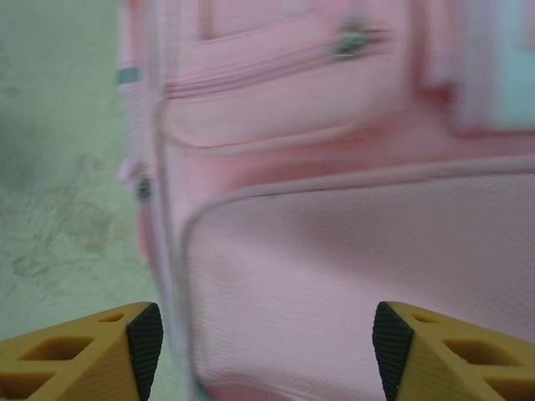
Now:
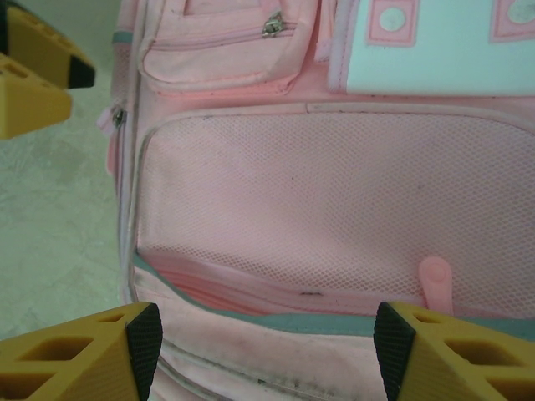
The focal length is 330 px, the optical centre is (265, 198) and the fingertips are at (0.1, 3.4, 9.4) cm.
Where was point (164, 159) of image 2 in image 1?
[217, 259]
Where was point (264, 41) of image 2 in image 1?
[339, 67]
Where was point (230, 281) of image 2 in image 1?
out of view
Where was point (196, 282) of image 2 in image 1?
out of view
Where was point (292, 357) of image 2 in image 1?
out of view
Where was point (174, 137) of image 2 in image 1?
[226, 227]
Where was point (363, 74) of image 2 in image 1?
[526, 102]
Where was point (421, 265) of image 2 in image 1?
out of view
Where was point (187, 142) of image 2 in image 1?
[247, 233]
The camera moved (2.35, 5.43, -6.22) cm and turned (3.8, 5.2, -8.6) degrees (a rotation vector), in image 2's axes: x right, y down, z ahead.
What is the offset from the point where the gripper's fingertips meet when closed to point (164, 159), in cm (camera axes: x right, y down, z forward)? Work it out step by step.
Match in image 1: (217, 259)
Lens distortion: small
With the camera's turn undone = (217, 259) rotated by (-3.8, -5.2, 8.6) degrees = (174, 273)
Parallax in y = 273 - 159 = 114 px
Pixels from centre = 273 - 198 = 75 px
Depth = (focal length * move down - pixels from centre * move ahead) / parallax = (330 * 5.43 - 75 * (-6.22)) / 114 = (1791.9 - (-466.5)) / 114 = 2258.4 / 114 = 19.8 cm
Right of the camera = (x - centre x) * depth / focal length = (164 - 265) * 19.8 / 330 = -6.1 cm
Down from the camera = (y - centre y) * depth / focal length = (159 - 198) * 19.8 / 330 = -2.3 cm
From the fingertips = (right, down, depth) - fingertips = (-6.1, -2.3, 19.8) - (0.1, 3.4, 9.4) = (-6.2, -5.7, 10.4) cm
Would closing now pinch that exact spot? no
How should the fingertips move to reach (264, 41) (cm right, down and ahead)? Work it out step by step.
Match in image 1: (339, 67)
Lens distortion: small
With the camera's turn undone = (339, 67) rotated by (-3.8, -5.2, 8.6) degrees = (323, 103)
Parallax in y = 103 - 41 = 62 px
Pixels from centre = 103 - 198 = -95 px
Depth = (focal length * move down - pixels from centre * move ahead) / parallax = (330 * 5.43 - (-95) * (-6.22)) / 62 = (1791.9 - 590.9) / 62 = 1201 / 62 = 19.4 cm
Right of the camera = (x - centre x) * depth / focal length = (264 - 265) * 19.4 / 330 = -0.1 cm
Down from the camera = (y - centre y) * depth / focal length = (41 - 198) * 19.4 / 330 = -9.2 cm
From the fingertips = (right, down, depth) - fingertips = (-0.1, -9.2, 19.4) - (0.1, 3.4, 9.4) = (-0.2, -12.6, 10.0) cm
Would closing now pinch that exact spot? no
